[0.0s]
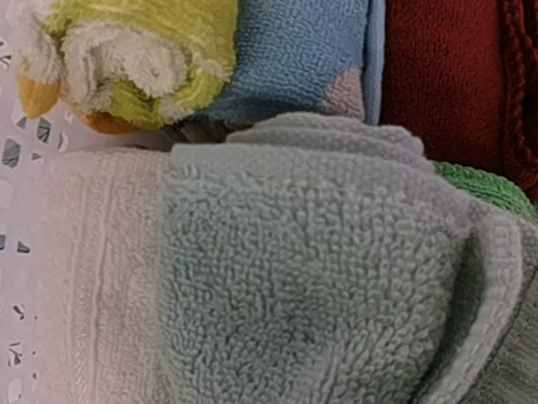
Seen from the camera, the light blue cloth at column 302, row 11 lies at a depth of 11.1 cm.
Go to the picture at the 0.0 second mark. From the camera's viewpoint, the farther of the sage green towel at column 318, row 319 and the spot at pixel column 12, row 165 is the spot at pixel column 12, row 165.
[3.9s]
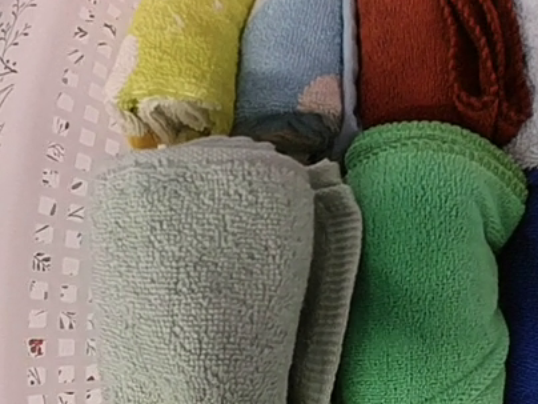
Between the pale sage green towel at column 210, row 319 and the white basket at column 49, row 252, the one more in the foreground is the pale sage green towel.
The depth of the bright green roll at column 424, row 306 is 12.2 cm.
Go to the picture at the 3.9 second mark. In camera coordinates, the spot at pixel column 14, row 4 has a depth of 33.2 cm.
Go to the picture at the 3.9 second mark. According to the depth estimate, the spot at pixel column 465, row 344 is 11.7 cm from the camera.
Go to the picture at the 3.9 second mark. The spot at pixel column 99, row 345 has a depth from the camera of 12.4 cm.
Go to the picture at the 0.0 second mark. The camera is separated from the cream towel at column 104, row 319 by 9.5 cm.
